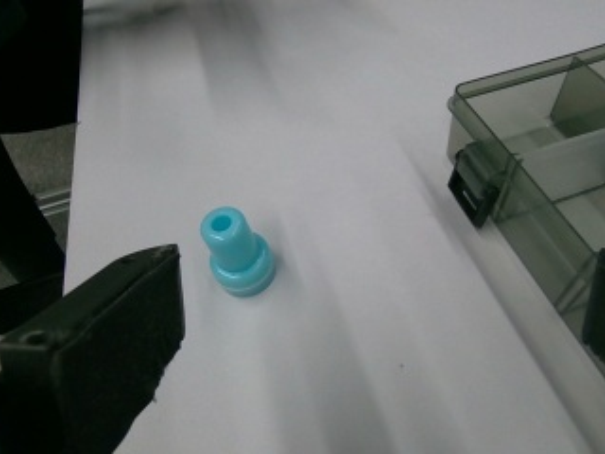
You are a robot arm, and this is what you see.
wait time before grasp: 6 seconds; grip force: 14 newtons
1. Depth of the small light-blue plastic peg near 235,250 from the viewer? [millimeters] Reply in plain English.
The distance from the camera to the small light-blue plastic peg near 235,250 is 158 mm.
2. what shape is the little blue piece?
it's a round stepped cylinder, with a narrower top on a wider base.
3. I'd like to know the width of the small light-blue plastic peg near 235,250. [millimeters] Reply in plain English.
The true width of the small light-blue plastic peg near 235,250 is 24 mm.
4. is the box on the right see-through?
yes, you can see through its sides.
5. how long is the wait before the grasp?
6 seconds
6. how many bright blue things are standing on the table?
just one
